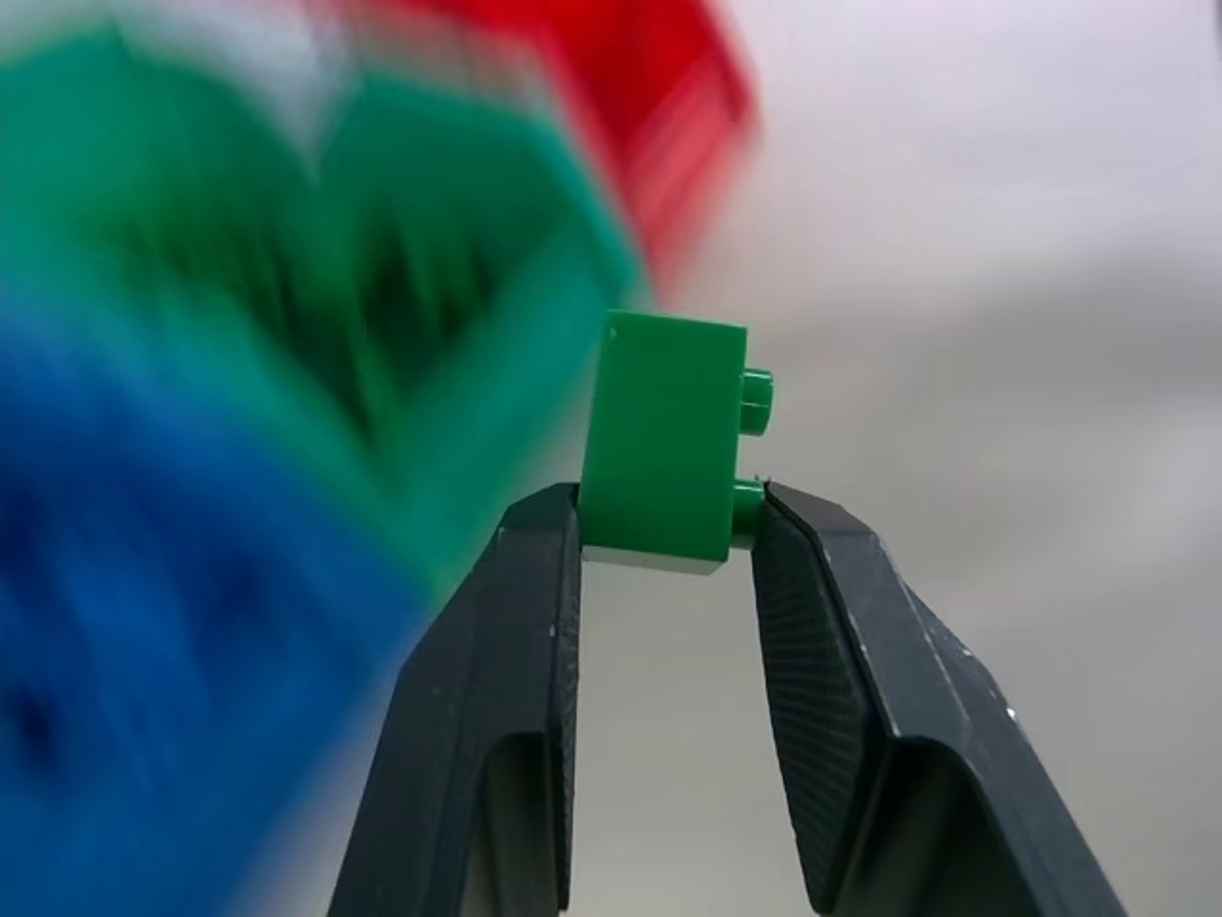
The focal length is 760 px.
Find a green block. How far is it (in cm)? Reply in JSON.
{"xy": [663, 469], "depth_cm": 9.2}
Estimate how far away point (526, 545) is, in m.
0.08
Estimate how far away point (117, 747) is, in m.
0.14
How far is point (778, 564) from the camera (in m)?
0.08
